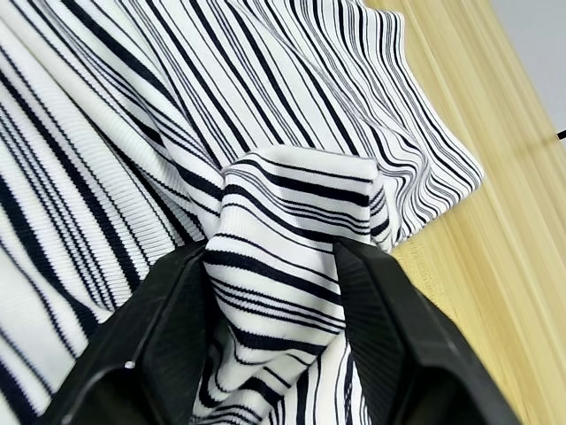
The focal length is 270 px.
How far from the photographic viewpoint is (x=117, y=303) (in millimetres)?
78

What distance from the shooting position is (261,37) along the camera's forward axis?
13.1 cm

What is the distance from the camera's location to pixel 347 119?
0.479 feet

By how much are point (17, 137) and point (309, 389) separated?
0.124 meters

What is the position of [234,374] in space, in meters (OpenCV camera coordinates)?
(-0.014, 0.044, 0.080)

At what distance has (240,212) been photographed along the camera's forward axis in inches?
3.21

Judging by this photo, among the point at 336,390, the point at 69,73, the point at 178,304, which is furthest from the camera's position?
the point at 336,390

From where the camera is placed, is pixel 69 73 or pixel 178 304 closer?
pixel 178 304

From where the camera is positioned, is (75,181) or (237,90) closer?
(75,181)

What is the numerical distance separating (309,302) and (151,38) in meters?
0.110

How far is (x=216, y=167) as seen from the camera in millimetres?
94

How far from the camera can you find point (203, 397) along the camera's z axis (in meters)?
0.080

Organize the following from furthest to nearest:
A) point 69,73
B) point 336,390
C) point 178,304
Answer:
point 336,390
point 69,73
point 178,304

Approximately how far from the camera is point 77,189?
0.079m

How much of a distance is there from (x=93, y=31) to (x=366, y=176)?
0.105 metres

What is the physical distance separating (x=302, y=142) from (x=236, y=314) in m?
0.084

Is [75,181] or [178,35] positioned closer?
[75,181]

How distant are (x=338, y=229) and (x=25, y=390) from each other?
9.8cm

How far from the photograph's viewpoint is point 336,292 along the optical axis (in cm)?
9.4

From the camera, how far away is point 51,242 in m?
0.074

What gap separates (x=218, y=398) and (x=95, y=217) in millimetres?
66

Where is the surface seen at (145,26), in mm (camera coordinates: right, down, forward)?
(-50, -74, 98)

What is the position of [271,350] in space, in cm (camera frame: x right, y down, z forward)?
(-0.3, 3.8, 8.3)
